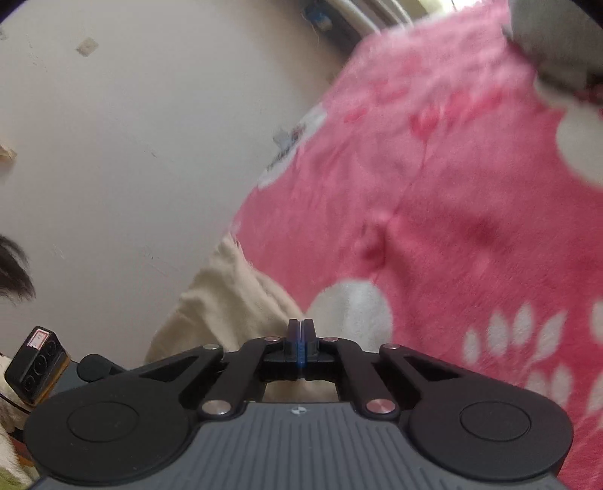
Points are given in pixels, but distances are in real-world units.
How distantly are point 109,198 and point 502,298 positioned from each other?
4.126 ft

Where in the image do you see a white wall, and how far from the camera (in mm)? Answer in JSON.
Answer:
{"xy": [132, 132], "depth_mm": 943}

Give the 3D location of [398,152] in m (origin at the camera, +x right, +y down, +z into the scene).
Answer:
(0.098, -0.104, 0.255)

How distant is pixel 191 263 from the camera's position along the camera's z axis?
1.189 metres

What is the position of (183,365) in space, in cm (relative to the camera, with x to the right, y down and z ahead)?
(-3.7, 3.4, 7.7)

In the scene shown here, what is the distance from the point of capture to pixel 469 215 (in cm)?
15.8

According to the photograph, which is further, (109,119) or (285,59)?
(285,59)

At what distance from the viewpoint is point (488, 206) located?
14.9 cm

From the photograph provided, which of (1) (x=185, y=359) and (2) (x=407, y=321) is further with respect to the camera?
(2) (x=407, y=321)

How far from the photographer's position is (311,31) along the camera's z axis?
1.207 metres

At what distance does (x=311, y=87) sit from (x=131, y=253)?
1.217 meters

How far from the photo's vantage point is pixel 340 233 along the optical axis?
249mm

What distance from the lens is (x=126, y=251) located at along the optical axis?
1.026 m

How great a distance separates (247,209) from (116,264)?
88.7cm

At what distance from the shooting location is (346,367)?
0.080 meters

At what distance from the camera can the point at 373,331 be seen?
167mm

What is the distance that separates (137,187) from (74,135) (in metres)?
0.405

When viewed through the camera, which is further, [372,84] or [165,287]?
[165,287]
